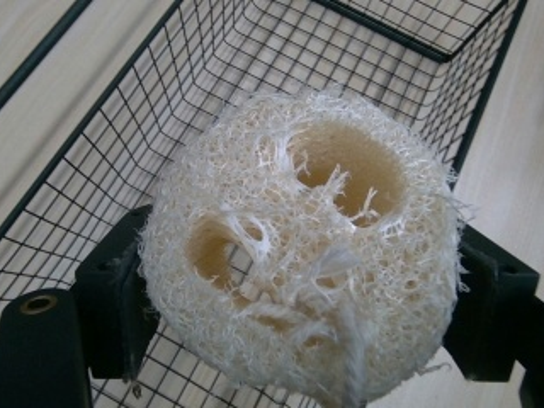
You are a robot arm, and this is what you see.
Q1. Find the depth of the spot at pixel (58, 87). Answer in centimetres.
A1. 23.2

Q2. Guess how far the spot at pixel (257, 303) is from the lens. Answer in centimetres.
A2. 6.3

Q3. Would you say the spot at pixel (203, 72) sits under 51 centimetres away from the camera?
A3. Yep

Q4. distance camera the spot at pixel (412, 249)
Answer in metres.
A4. 0.067

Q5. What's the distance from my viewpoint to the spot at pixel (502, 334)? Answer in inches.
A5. 2.9

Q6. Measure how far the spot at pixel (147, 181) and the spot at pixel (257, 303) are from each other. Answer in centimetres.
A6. 17.8

